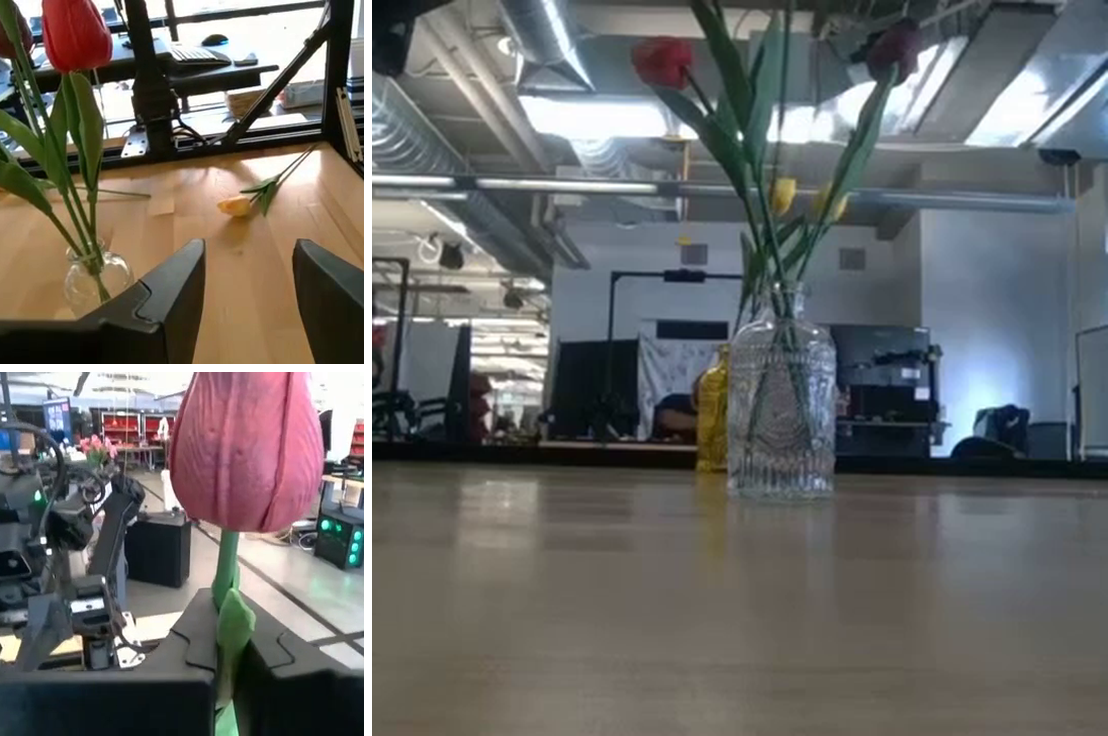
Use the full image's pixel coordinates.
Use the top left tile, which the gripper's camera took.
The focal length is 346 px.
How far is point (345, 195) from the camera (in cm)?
57.1
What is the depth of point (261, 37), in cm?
324.3
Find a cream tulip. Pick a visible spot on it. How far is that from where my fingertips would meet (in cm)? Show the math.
Where the fingertips would meet: pixel (250, 255), depth ~ 11.0 cm
Cream tulip: pixel (237, 206), depth ~ 53.3 cm
Ahead = object depth - fingertip depth = 53.3 - 11.0 = 42.3 cm
Right of the fingertips ~ 1.9 cm
Down from the fingertips ~ -0.2 cm
Distance = sqrt(ahead**2 + right**2 + down**2) = sqrt(42.3**2 + 1.9**2 + (-0.2)**2) = 42.3 cm
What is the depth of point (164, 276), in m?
0.08
